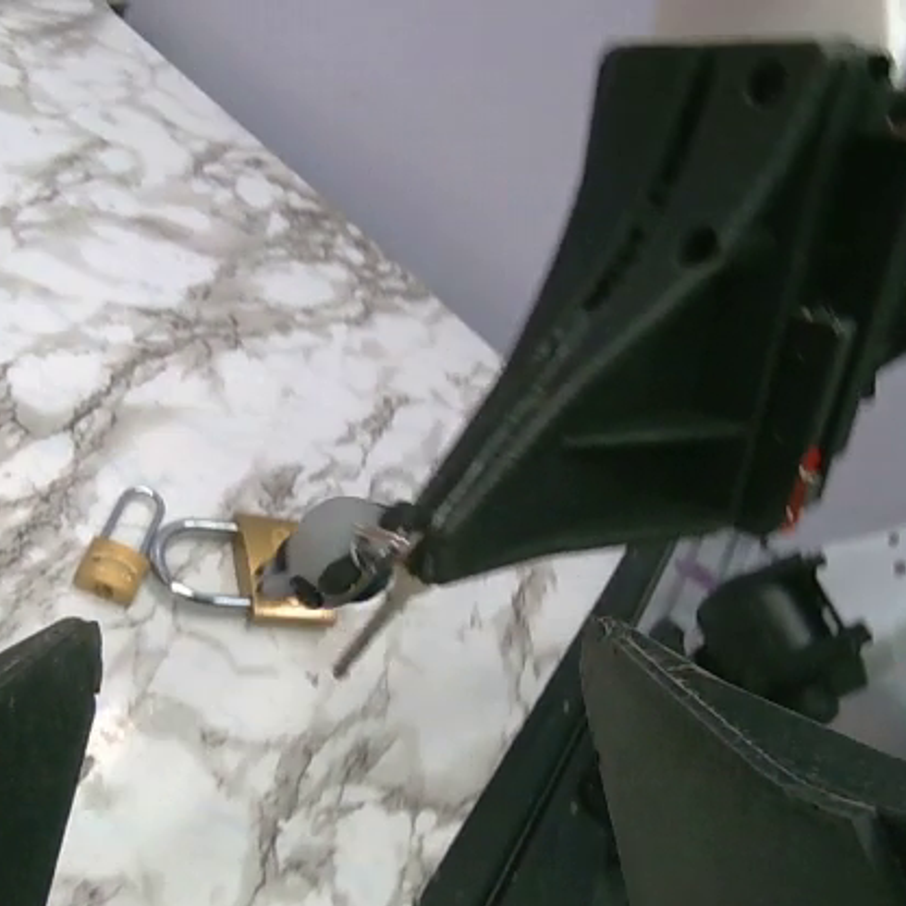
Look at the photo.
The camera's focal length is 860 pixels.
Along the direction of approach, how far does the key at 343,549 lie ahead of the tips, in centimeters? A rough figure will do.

3 centimeters

